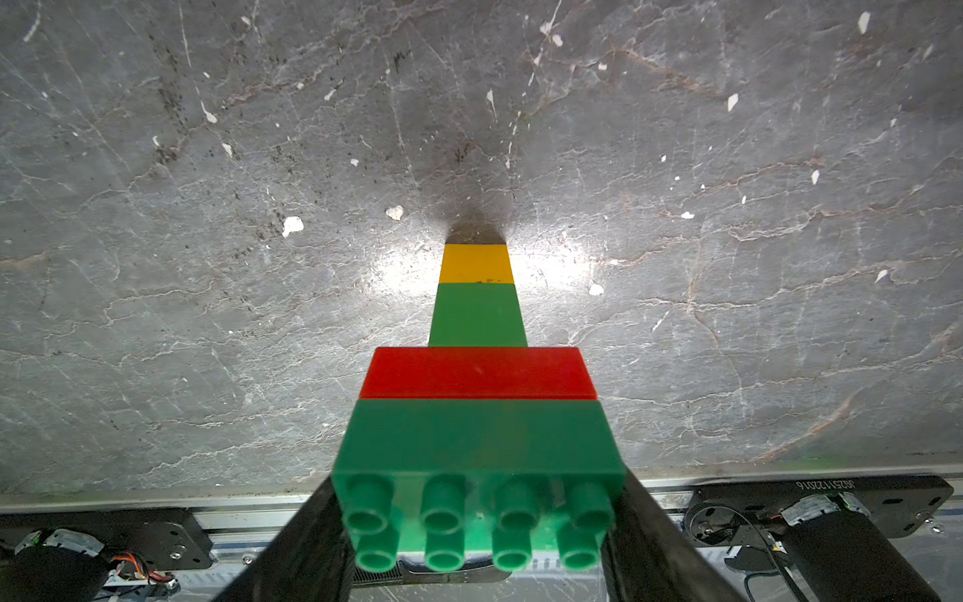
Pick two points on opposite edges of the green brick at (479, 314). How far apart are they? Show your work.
Physical size ≈ 3.3 cm
Edge pixels: (433, 314), (520, 314)
Apparent size = 520 - 433 = 87 px
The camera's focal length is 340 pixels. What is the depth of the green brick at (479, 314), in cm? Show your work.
Distance from the camera = focal length · physical size / apparent size = 340 · 3.3 / 87 = 12.9 cm
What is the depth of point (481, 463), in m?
0.07
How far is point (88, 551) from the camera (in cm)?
27.4
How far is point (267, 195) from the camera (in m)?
0.16
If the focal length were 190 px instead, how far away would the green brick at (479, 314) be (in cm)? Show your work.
Distance from the camera = focal length · physical size / apparent size = 190 · 3.3 / 87 = 7.2 cm
